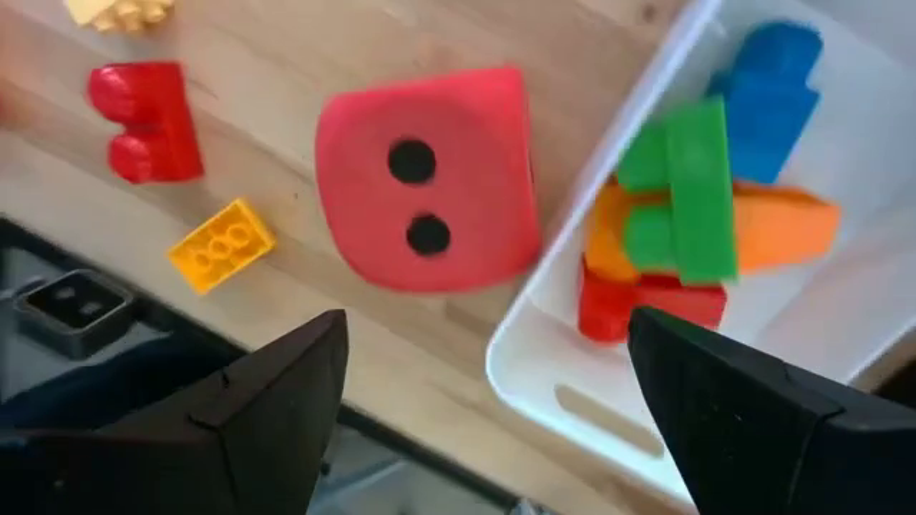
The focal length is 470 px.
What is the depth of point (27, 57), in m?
0.267
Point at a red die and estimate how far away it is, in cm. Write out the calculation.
Location: (421, 142)
Opposite edges: (415, 82), (437, 290)
Apparent span = sqrt((437 - 415)**2 + (290 - 82)**2) = 209 px
Real span ~ 7.6 cm
Depth = focal length * real span / apparent span = 470 * 7.6 / 209 = 17.1 cm
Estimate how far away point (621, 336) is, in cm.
22.1
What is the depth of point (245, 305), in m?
0.303
